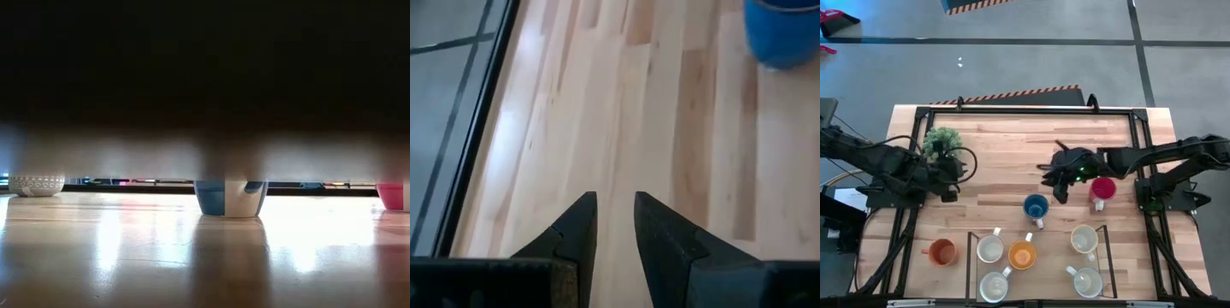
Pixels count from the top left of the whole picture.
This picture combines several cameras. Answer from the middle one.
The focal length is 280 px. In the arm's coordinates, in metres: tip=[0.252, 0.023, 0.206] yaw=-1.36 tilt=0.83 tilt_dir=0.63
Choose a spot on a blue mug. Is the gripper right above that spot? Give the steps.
Blue mug: pixel (793, 30)
Where the gripper would land: (689, 245)
Error right in the image ≈ 0.119 m
Error up in the image ≈ 0.164 m
Image right, in the arm's axes = (cos(yaw), sin(yaw)) = (cos(-1.36), sin(-1.36)) = (0.209, -0.978)
Image up, in the arm's axes = (-sin(yaw), cos(yaw)) = (0.978, 0.209)
Move = error right · image right + error up · image up = 0.119 · (0.209, -0.978) + 0.164 · (0.978, 0.209) = (0.185, -0.082) m
Goal = tip + move = (0.252, 0.023) + (0.185, -0.082) = (0.437, -0.059) m
Length of the move = √(0.185² + (-0.082)²) = 0.202 m
Lined up (within 0.02 m)? 0.202 ≥ 0.02, so no
